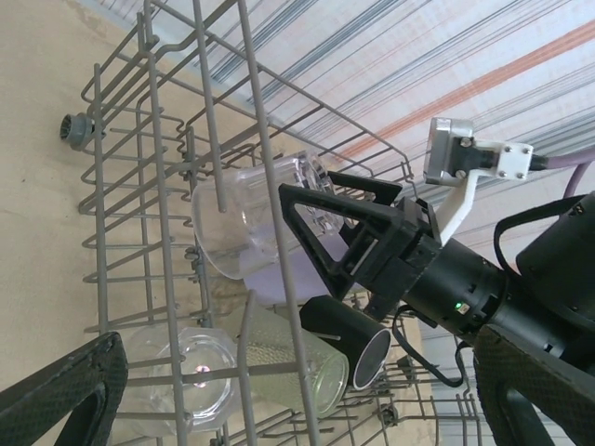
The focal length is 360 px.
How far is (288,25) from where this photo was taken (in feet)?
1.698

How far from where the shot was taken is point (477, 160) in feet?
0.686

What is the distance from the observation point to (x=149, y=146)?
1.386 ft

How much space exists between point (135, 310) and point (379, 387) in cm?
43.3

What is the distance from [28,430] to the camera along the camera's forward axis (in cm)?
6.3

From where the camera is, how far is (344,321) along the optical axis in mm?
428

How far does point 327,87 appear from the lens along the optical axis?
0.635 metres

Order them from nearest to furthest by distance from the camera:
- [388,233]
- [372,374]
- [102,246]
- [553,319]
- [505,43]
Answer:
[388,233], [553,319], [102,246], [372,374], [505,43]

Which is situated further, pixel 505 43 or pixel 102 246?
pixel 505 43

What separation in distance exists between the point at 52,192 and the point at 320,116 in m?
0.496

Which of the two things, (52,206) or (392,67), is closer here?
(52,206)

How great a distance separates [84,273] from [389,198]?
275mm

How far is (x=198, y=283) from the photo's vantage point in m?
0.413

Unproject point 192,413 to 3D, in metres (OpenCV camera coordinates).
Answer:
(-0.062, 0.119, 0.221)

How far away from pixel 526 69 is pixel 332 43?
36.0 centimetres

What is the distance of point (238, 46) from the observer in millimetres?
541

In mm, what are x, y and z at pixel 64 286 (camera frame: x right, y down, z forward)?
(-197, 57, 308)

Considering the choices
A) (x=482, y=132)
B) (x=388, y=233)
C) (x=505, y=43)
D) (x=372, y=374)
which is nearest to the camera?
(x=388, y=233)

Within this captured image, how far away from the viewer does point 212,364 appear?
0.798 feet

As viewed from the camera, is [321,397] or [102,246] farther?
[321,397]

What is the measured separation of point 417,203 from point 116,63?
0.385 metres

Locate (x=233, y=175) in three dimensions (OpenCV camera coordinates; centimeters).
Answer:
(-4.2, -3.2, 25.3)

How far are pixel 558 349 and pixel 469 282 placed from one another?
0.069 metres
